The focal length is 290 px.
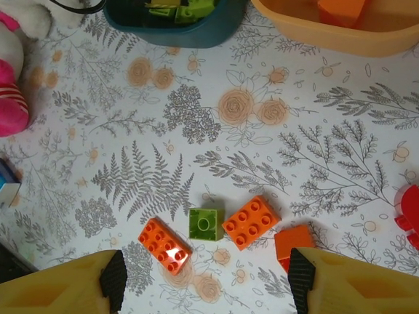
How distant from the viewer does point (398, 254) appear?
239 mm

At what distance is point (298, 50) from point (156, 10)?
0.184 meters

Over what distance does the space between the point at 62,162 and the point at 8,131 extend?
10.9cm

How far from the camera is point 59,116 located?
430 millimetres

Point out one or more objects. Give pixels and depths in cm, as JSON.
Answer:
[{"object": "orange lego", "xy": [253, 222], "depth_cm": 27.3}, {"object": "loose green lego", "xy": [207, 223], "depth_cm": 29.6}]

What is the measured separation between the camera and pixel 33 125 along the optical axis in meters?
0.453

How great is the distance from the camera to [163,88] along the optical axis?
354mm

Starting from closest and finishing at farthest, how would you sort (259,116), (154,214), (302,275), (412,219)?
(302,275) < (412,219) < (259,116) < (154,214)

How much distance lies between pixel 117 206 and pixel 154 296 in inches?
4.71

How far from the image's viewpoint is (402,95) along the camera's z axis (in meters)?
0.249

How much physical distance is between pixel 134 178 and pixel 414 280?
32.5 cm

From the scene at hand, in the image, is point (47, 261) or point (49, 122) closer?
point (47, 261)

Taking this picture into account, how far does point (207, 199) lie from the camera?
12.41 inches

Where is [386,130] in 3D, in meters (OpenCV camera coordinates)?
(0.157, -0.023, 0.251)

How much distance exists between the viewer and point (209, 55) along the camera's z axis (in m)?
0.332

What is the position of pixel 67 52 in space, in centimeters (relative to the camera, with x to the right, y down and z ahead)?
(-22.4, -16.4, 43.8)

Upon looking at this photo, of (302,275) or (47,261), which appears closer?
(302,275)

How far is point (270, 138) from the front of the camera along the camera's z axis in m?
0.293
